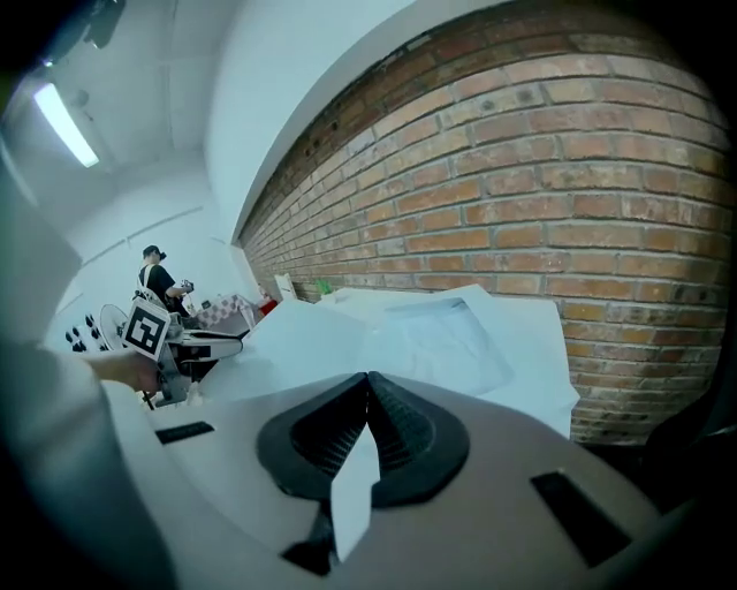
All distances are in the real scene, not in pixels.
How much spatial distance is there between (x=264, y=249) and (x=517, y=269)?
179.4 cm

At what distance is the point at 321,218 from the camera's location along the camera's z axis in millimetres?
732

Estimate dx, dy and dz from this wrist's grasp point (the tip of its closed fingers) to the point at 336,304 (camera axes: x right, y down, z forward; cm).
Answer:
(-11.3, 0.1, 57.6)

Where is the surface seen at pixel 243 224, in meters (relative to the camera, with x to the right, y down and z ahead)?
(-1.317, -0.716, 1.565)

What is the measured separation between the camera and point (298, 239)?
0.95 meters

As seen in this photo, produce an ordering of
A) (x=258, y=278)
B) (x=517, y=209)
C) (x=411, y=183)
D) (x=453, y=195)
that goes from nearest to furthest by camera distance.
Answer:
(x=517, y=209) → (x=453, y=195) → (x=411, y=183) → (x=258, y=278)

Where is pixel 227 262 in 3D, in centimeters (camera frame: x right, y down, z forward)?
(-207.6, -43.2, 217.0)

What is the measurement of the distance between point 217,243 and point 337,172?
258.6cm

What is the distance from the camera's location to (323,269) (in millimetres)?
909

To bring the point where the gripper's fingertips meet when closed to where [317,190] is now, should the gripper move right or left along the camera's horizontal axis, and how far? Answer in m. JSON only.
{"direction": "left", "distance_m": 0.206}

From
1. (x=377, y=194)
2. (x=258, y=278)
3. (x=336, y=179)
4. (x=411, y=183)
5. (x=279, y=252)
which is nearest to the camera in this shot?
(x=411, y=183)

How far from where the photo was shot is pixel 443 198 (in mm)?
385

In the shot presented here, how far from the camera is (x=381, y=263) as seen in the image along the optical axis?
62.0cm

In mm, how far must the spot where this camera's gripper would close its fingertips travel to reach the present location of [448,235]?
433

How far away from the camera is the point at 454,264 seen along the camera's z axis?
17.55 inches

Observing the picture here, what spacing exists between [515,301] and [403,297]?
32.7 centimetres

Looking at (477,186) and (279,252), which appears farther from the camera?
(279,252)

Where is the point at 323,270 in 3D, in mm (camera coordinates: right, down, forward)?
(-236, -113, 916)

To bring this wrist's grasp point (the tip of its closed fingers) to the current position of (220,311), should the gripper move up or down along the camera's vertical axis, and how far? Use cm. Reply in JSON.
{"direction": "down", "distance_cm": 21.5}

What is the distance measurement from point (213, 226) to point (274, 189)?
2.02 metres

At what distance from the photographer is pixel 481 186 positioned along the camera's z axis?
0.31 metres

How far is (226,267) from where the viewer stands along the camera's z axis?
7.098 ft

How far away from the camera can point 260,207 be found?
3.804 ft

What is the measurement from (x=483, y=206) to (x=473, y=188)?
4.7cm

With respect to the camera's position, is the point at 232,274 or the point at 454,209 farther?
the point at 232,274

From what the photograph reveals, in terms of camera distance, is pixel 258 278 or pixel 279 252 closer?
pixel 279 252

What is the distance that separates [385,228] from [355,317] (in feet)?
0.99
